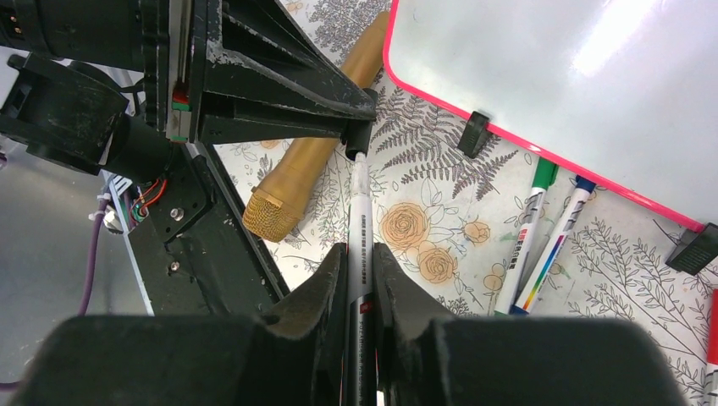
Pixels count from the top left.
### Camera distance of the point at x=204, y=139?
6.8 inches, roughly.

### What's the range from the camera to the point at x=642, y=139?
The camera is 8.3 inches from the point at x=642, y=139.

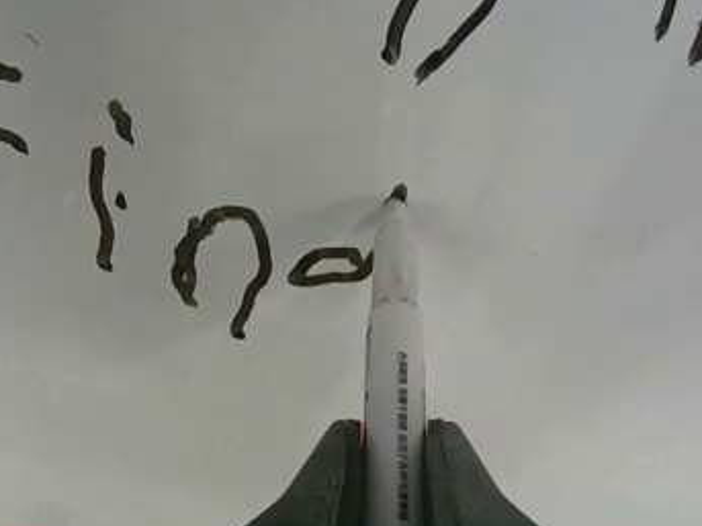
### Camera distance of the point at x=160, y=291?
7.7 inches, roughly.

### What's the range from the camera to the point at x=203, y=144?
The camera is 6.7 inches from the point at x=203, y=144.

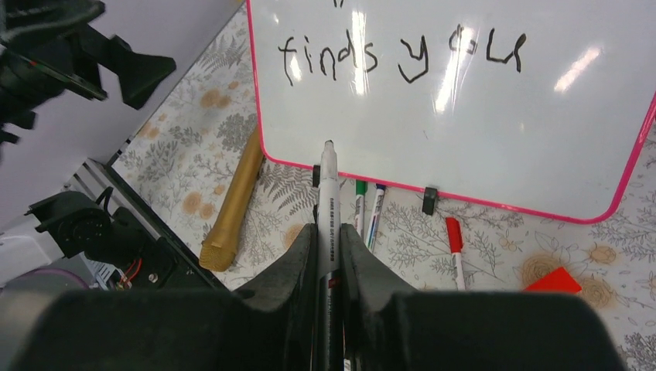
### Camera distance of the point at x=382, y=252?
16.0 inches, roughly.

### What's the range from the camera to the point at x=324, y=269?
The camera is 4.6 inches from the point at x=324, y=269.

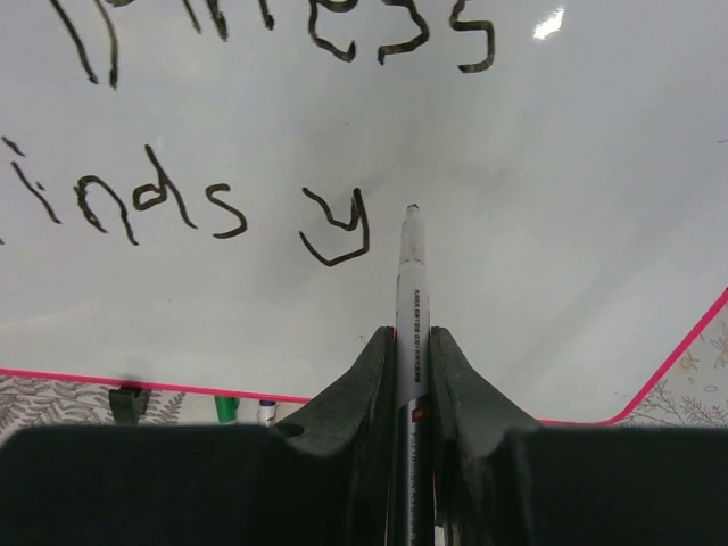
### Camera distance of the point at x=167, y=312?
10.8 inches, roughly.

### What's the range from the camera to the point at x=304, y=321?
The camera is 10.7 inches from the point at x=304, y=321.

